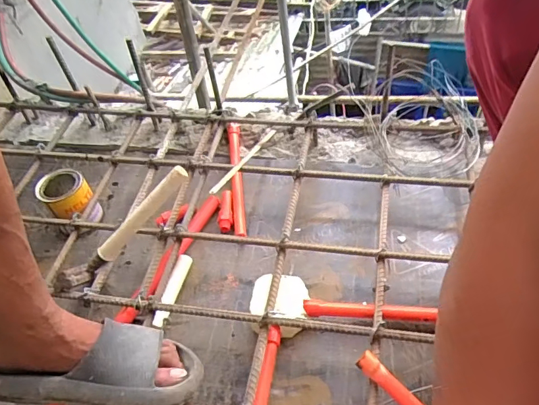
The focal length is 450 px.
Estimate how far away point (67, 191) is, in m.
0.814
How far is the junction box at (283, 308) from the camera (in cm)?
70.1
